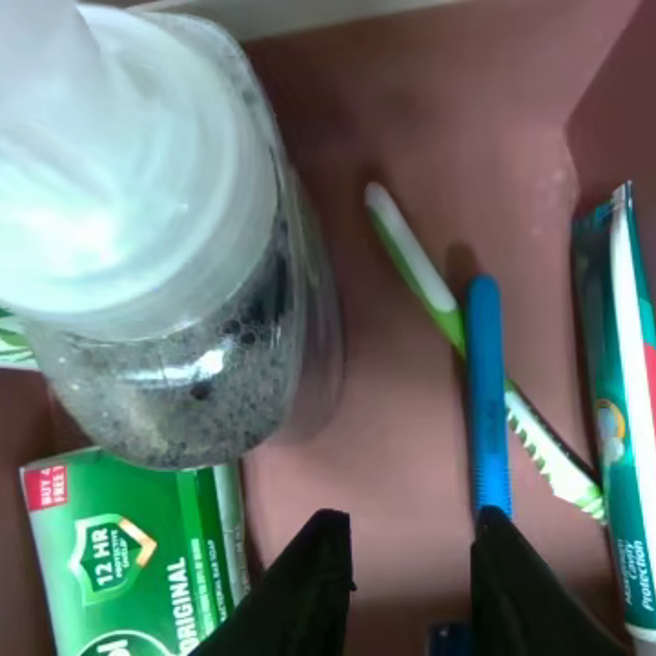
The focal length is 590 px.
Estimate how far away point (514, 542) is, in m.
0.082
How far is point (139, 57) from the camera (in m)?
0.066
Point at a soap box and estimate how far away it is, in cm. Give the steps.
Position in the image: (133, 525)
Edges: (39, 559), (243, 542)
Apparent span = √((243 − 39)² + (559 − 542)²) = 205 px
Real span ≈ 5.2 cm
Depth = focal length × real span / apparent span = 590 × 5.2 / 205 = 15.0 cm
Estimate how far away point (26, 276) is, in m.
0.068
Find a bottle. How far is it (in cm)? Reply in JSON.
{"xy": [113, 210], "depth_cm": 6.6}
